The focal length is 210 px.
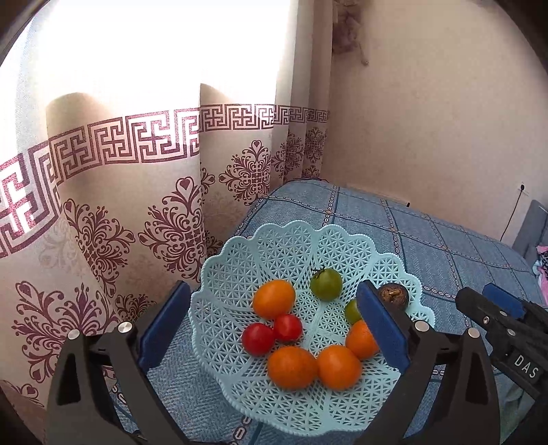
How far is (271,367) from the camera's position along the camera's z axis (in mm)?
131

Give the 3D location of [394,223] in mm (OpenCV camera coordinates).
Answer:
(243, -4, 369)

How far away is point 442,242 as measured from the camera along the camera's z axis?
332 mm

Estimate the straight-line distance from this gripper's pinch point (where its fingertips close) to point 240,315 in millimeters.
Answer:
78

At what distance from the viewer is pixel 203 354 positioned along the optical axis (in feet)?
0.38

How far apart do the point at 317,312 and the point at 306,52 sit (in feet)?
2.09

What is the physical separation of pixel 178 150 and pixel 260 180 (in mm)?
249

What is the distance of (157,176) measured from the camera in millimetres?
184

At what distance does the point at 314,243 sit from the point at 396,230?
0.21 m

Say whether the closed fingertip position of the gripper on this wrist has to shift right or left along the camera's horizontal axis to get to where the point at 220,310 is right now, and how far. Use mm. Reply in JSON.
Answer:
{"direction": "left", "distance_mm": 44}

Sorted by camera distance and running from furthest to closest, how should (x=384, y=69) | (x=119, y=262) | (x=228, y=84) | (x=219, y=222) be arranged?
(x=384, y=69) → (x=219, y=222) → (x=228, y=84) → (x=119, y=262)

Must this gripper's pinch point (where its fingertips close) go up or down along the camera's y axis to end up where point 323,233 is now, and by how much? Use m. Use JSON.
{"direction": "up", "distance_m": 0.024}

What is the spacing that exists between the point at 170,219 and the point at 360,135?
1131 mm

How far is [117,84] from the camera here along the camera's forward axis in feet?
0.42

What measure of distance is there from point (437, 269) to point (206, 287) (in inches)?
13.60

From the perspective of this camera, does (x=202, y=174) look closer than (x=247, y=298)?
No

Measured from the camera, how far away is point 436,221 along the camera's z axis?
16.37 inches

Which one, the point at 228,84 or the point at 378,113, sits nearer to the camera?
the point at 228,84

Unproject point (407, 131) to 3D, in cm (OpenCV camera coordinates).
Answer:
(75.0, -51.7, 91.0)

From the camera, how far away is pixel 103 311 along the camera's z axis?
12.4 cm

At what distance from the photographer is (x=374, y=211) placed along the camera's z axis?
1.316 ft

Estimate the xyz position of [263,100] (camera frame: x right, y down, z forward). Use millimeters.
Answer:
(-16, -229, 341)

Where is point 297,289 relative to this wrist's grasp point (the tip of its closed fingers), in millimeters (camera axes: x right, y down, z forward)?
(30, 38, 101)

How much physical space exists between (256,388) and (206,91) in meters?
0.40

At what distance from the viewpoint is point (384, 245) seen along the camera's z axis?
30.4cm

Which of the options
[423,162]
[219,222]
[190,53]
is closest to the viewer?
[190,53]
